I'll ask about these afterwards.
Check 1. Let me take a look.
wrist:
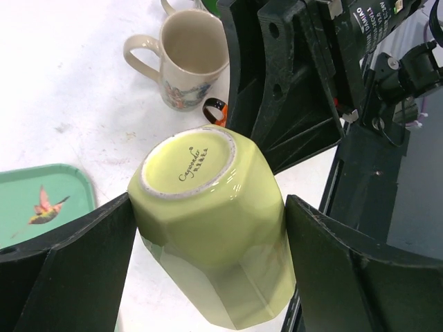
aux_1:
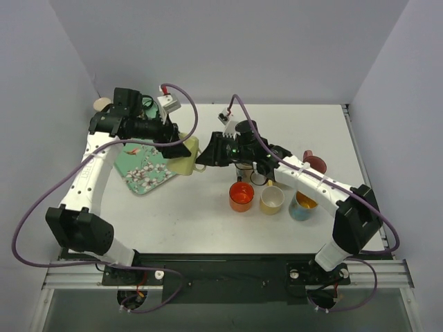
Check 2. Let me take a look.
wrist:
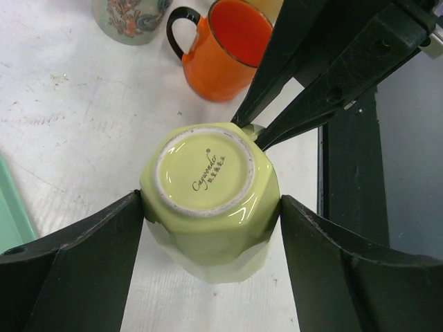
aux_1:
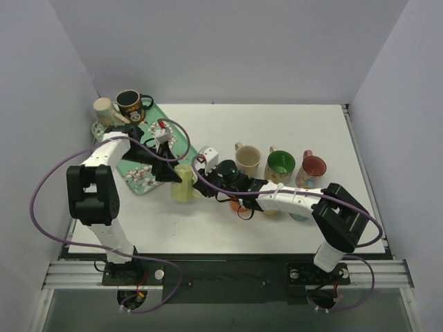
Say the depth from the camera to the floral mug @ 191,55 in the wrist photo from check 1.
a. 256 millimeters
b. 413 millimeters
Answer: b
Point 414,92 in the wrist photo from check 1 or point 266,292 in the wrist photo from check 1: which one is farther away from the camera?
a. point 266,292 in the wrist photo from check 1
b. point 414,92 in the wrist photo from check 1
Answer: b
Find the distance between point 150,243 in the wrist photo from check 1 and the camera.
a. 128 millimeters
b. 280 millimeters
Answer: a
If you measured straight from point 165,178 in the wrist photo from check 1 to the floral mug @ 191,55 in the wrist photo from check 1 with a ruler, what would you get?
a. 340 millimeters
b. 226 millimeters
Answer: a
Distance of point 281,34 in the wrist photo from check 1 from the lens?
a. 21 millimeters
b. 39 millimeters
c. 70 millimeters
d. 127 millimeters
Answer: d
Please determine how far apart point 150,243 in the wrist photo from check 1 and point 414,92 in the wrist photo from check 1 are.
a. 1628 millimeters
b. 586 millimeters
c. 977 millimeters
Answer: b
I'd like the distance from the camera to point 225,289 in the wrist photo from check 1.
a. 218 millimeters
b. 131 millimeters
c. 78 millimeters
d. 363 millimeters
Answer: b
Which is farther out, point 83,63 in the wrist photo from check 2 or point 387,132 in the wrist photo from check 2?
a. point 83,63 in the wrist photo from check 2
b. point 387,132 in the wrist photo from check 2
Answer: b
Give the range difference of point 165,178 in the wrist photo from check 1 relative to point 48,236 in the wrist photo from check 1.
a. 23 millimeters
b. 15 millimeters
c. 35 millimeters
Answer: c
